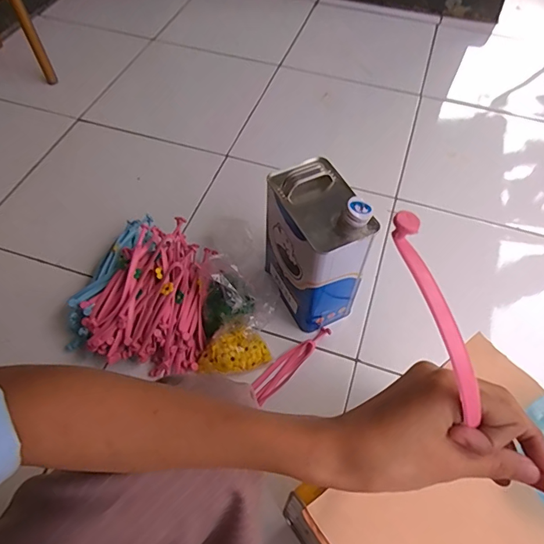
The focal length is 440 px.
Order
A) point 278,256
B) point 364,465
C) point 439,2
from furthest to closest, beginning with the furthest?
point 439,2 > point 278,256 > point 364,465

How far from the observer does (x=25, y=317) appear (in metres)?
0.837

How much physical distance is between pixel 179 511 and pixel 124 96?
1.096 meters

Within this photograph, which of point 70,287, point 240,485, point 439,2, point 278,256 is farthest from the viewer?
point 439,2

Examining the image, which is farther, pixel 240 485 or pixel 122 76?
pixel 122 76

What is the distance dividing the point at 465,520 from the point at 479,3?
1439mm

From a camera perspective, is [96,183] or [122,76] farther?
[122,76]

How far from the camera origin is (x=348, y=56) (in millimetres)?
1255

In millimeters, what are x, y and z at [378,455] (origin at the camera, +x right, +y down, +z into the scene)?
(55, 96, 228)

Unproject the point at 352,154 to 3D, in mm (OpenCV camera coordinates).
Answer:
(223, -325, 1205)

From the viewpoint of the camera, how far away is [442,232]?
0.922 m

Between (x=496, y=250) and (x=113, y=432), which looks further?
(x=496, y=250)

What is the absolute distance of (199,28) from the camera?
138.1cm

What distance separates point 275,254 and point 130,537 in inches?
19.50

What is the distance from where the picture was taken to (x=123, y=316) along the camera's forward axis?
0.684 meters

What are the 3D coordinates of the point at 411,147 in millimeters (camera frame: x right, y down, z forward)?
(325, -291, 1019)

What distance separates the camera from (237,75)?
1161 mm

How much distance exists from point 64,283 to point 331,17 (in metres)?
1.094

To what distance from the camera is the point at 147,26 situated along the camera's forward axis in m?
1.395

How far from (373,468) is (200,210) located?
0.762 m

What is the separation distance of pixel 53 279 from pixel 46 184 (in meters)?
0.255

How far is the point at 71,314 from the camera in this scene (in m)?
0.700

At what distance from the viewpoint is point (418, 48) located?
1.252 m
